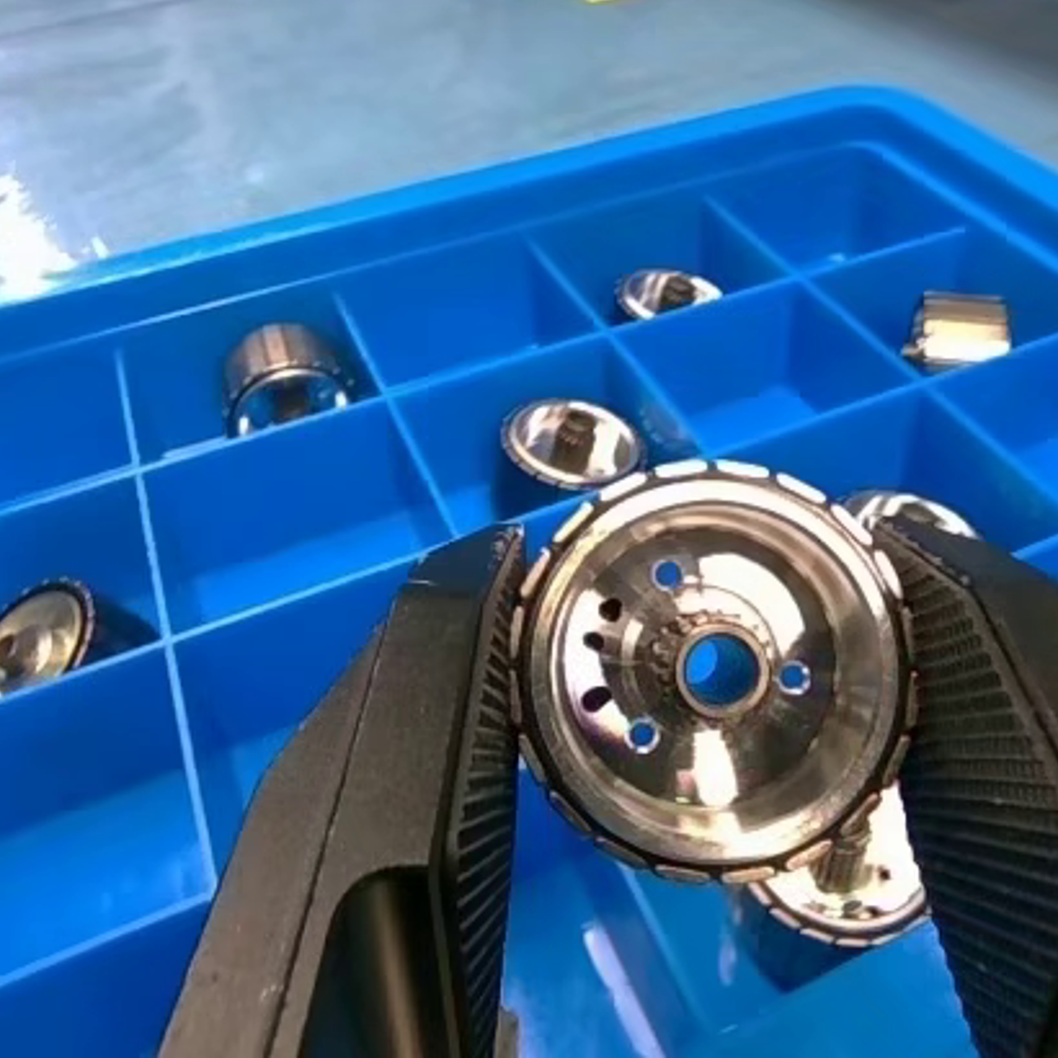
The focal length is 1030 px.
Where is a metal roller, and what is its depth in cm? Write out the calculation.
Pixel: (710, 646)
Endpoints: (693, 463), (733, 882)
Apparent size = sqrt((733 - 693)^2 + (882 - 463)^2) = 421 px
Actual size ≈ 3.5 cm
Distance from the camera = focal length * actual size / apparent size = 1030 * 3.5 / 421 = 8.6 cm
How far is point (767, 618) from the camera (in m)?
0.088
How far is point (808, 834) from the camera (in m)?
0.084
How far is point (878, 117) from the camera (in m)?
0.283
